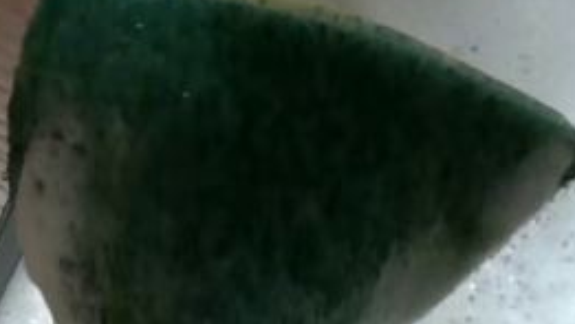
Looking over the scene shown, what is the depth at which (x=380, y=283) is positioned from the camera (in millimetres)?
83

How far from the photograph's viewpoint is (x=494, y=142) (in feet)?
0.29

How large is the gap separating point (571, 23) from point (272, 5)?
11.4cm

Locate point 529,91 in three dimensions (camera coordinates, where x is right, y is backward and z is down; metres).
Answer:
(0.055, -0.171, -0.016)

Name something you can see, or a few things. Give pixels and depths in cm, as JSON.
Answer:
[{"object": "sponge", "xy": [267, 195], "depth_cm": 7.5}]

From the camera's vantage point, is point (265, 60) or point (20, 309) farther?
point (20, 309)

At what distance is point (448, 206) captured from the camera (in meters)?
0.09

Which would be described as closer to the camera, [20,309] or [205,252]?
[205,252]

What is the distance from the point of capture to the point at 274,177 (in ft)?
0.25

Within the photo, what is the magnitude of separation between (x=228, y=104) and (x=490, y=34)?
0.11 meters

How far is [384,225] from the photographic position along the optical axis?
81 millimetres

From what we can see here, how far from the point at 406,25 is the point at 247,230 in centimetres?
10.3

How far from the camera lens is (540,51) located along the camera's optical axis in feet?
0.56

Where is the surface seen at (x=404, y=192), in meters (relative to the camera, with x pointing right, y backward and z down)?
(0.013, -0.082, 0.004)

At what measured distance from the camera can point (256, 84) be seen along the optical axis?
74 millimetres

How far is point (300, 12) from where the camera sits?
0.08m

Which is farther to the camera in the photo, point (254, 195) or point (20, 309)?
point (20, 309)
